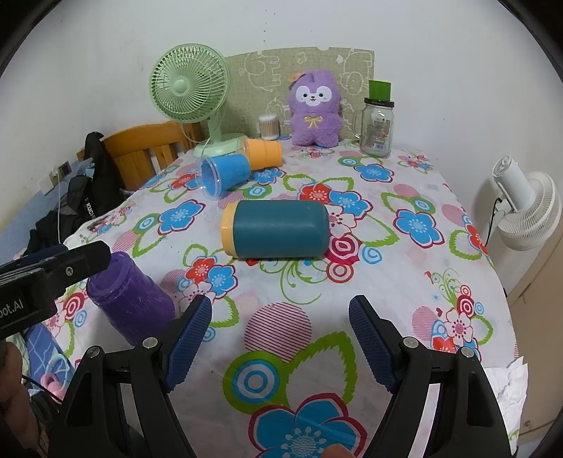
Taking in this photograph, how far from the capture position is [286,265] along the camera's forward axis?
0.236 m

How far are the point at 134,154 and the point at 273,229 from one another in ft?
2.995

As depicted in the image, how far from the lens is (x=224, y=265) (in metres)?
0.243

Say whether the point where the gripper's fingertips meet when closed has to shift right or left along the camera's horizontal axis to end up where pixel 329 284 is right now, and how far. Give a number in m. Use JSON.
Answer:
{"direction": "right", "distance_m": 0.048}

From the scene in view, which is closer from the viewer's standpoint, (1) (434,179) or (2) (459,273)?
(2) (459,273)

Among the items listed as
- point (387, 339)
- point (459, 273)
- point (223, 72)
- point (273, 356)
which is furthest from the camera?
point (223, 72)

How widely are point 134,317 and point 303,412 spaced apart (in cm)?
15.0

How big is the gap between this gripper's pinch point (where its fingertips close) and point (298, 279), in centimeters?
9.4

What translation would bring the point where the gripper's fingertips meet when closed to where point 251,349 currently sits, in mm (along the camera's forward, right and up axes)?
(39, -26, -56)

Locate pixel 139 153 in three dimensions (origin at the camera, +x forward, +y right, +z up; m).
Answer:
(0.739, -0.606, 0.378)

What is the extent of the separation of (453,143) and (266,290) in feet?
2.302

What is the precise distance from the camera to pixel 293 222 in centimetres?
21.2

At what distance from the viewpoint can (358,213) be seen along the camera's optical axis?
0.965 ft

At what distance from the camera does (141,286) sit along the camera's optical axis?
0.147m

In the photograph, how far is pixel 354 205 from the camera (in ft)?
1.009

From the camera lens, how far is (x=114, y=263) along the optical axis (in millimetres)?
145

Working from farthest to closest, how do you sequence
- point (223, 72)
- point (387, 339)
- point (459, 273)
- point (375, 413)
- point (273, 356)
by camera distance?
point (223, 72) > point (459, 273) > point (273, 356) > point (375, 413) > point (387, 339)

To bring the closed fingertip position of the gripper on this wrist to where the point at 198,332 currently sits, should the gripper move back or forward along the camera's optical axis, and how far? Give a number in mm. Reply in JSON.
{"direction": "back", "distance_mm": 35}

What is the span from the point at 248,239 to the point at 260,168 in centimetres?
24.5

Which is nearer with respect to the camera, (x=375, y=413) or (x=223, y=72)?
(x=375, y=413)

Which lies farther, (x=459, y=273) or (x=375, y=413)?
(x=459, y=273)

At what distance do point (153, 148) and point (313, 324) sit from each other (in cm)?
87.7

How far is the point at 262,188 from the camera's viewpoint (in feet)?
1.207

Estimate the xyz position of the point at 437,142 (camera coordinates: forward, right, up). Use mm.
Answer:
(482, 484, 301)

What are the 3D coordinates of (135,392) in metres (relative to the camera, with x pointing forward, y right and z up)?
(0.044, -0.045, -0.047)

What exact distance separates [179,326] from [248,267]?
156 mm

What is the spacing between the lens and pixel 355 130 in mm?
548
